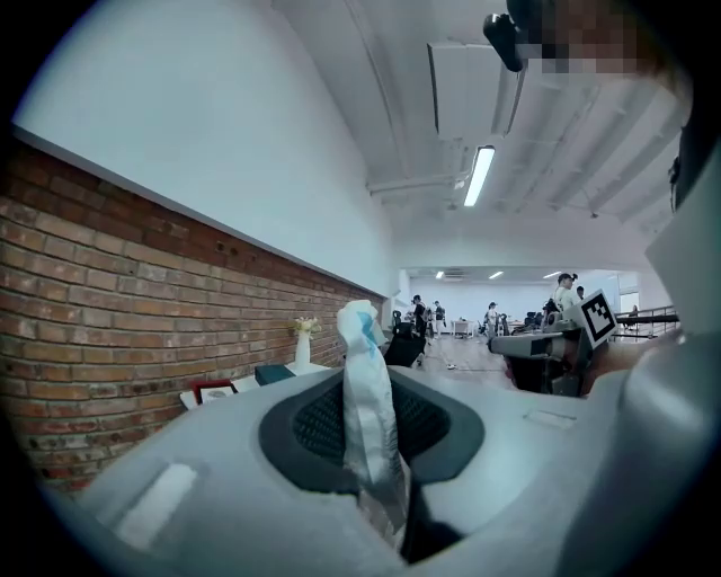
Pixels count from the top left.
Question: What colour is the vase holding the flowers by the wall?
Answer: The vase is white.

Question: Range to point x=390, y=247 (centimetres)?
Answer: 351 centimetres.

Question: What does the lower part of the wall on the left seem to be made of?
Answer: It seems to be made of bricks.

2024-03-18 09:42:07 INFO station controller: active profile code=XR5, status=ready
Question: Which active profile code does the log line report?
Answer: XR5

Question: So is the spot at x=275, y=373 further from the camera than 30 centimetres, would you say? (yes/no)
Answer: Yes.

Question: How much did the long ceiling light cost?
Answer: The photo can't show what the light cost, so I can't tell.

